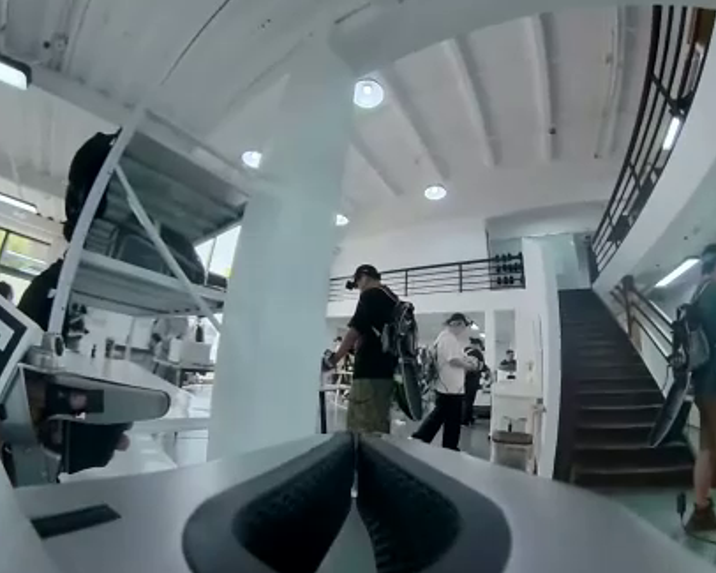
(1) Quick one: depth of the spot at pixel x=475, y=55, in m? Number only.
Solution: 3.79
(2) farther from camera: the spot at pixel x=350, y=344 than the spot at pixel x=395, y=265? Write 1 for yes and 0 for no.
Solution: 0
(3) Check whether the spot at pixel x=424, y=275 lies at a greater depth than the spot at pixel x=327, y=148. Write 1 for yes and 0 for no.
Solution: 1
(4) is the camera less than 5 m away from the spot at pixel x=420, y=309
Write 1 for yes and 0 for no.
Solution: 0
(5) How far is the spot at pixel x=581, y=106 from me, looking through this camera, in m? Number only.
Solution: 4.01
